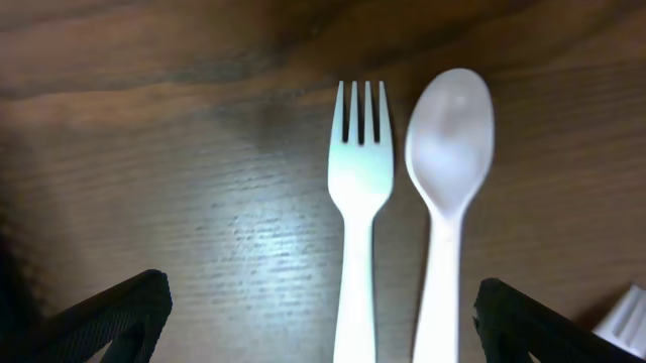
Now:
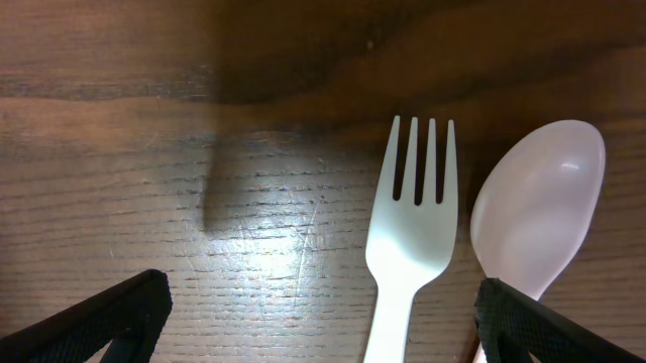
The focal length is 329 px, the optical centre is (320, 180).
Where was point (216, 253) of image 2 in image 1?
[218, 203]
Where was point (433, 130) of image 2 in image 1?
[368, 90]
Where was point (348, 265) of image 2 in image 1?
[320, 204]
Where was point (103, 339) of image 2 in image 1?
on the gripper
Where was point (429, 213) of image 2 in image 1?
[370, 152]
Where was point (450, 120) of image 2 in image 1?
[380, 81]
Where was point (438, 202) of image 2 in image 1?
[376, 142]
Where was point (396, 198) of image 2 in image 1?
[345, 143]
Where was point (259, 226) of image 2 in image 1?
[249, 178]
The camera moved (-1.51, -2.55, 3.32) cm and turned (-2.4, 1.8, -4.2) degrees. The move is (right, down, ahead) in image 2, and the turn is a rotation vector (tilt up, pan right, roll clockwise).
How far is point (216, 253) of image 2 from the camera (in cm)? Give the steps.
In image 1: (218, 203)
Lens distortion: small
Without the rotation = (218, 203) rotated by (2.4, -1.8, 4.2) degrees = (206, 181)
Shift in y = 181 − 253 = -72 px
Pixels from centre = 181 − 180 = 1 px
Depth = (focal length × move down − pixels from centre × move ahead) ÷ shift = (329 × (-2.55) − 1 × 3.32) ÷ (-72) = (-838.95 − 3.32) ÷ (-72) = -842.27 ÷ (-72) = 11.7 cm
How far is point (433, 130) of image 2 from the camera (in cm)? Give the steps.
In image 1: (368, 90)
Lens distortion: small
Without the rotation = (368, 90) rotated by (2.4, -1.8, 4.2) degrees = (365, 79)
Shift in x = 365 − 433 = -68 px
Pixels from centre = 365 − 320 = 45 px
Depth = (focal length × move right − pixels from centre × move ahead) ÷ shift = (329 × (-1.51) − 45 × 3.32) ÷ (-68) = (-496.79 − 149.4) ÷ (-68) = -646.19 ÷ (-68) = 9.5 cm
